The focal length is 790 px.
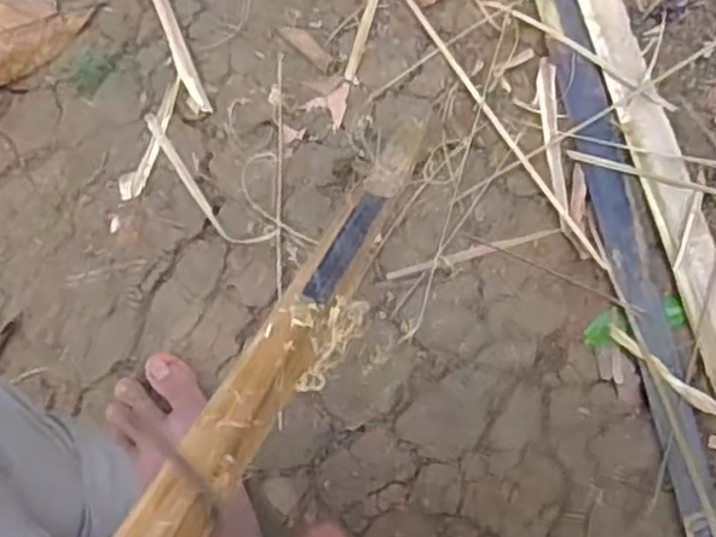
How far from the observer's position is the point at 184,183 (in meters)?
0.700

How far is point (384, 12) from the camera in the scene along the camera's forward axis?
69.9cm

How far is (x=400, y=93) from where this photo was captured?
2.267 feet

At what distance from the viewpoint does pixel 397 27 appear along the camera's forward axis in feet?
2.287

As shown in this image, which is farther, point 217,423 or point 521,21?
point 521,21

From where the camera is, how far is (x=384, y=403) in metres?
0.682

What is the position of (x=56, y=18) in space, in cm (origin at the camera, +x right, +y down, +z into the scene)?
(-26.3, -22.0, 71.0)

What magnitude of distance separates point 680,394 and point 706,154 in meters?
0.211

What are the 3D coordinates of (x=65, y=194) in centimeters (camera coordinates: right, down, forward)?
(-25.2, -6.6, 71.3)

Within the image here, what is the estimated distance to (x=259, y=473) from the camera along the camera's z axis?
26.99 inches

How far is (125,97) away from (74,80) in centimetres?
4.8

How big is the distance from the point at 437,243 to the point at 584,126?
0.165 m

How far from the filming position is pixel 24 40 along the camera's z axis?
707mm

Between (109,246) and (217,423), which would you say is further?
(109,246)

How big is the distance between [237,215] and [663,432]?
1.341 feet

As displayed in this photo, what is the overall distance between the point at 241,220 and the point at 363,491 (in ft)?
0.828

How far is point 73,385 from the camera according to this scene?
70.7 centimetres

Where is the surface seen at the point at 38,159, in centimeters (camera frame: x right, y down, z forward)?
(-27.8, -9.8, 71.8)

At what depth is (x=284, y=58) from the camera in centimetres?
69.5

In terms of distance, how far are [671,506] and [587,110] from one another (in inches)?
13.62
